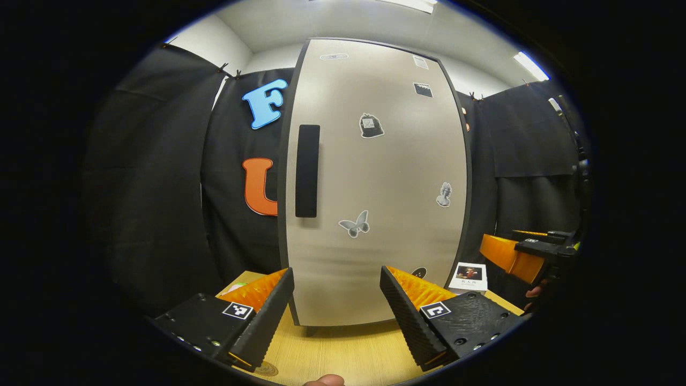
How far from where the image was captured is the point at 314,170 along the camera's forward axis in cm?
23.8

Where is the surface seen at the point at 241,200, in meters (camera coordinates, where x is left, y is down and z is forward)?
(0.458, 0.031, 0.674)

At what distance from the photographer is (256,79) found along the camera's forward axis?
0.675m

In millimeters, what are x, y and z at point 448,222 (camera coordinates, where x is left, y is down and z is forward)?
(-213, 64, 288)

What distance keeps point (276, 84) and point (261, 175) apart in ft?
1.911

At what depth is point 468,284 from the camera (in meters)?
0.397

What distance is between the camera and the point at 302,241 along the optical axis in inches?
10.06

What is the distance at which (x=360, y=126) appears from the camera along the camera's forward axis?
256 mm

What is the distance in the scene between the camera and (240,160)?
0.680 m

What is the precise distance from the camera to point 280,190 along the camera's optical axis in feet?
0.815

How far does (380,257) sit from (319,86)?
0.364 meters

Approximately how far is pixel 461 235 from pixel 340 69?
461 millimetres

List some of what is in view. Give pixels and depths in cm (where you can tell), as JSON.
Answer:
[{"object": "butterfly", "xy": [354, 224], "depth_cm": 26.5}, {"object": "bench", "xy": [343, 349]}]

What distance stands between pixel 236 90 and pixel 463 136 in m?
1.098

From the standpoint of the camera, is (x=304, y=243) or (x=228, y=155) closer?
(x=304, y=243)

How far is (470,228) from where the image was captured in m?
0.815

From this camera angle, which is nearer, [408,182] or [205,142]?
[408,182]
